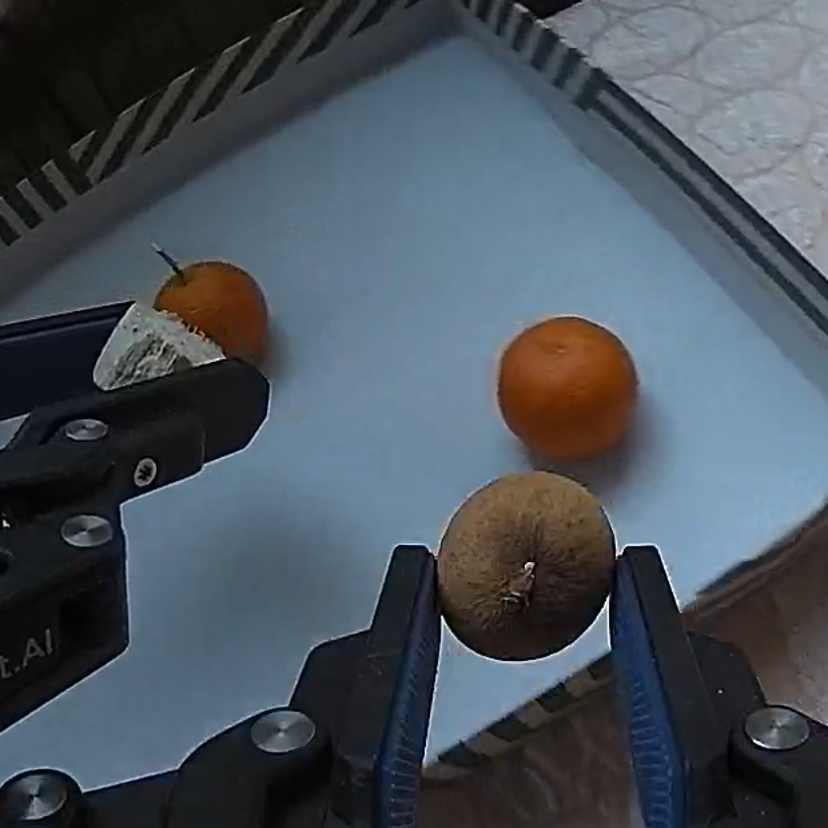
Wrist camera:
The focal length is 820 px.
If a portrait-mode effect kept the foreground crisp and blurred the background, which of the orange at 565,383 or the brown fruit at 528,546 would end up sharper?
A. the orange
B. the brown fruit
B. the brown fruit
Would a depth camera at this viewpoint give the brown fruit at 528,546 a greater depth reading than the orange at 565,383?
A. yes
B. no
B. no
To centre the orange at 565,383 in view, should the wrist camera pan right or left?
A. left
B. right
B. right
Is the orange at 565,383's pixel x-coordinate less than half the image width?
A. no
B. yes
A. no
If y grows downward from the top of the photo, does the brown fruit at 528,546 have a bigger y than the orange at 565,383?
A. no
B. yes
B. yes
